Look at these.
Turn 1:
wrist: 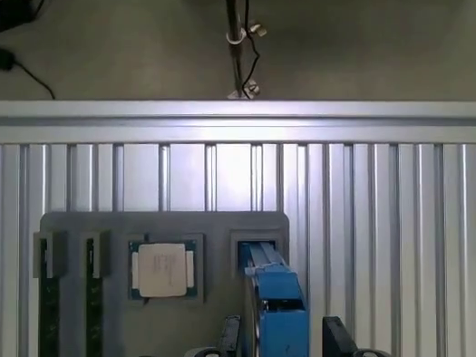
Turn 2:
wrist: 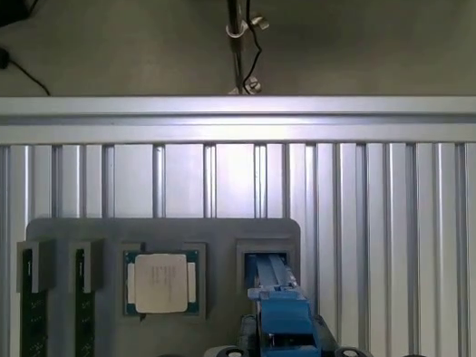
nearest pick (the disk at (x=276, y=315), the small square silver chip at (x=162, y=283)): the disk
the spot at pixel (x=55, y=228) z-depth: 27 centimeters
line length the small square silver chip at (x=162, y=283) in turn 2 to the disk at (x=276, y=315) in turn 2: 15 centimeters
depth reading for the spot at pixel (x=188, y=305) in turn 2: 25 centimeters
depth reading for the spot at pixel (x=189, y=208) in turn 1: 31 centimeters
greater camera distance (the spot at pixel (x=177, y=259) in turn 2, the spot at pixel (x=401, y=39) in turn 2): the spot at pixel (x=401, y=39) in turn 2
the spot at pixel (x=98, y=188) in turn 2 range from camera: 28 centimeters
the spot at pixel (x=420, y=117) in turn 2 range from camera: 28 centimeters
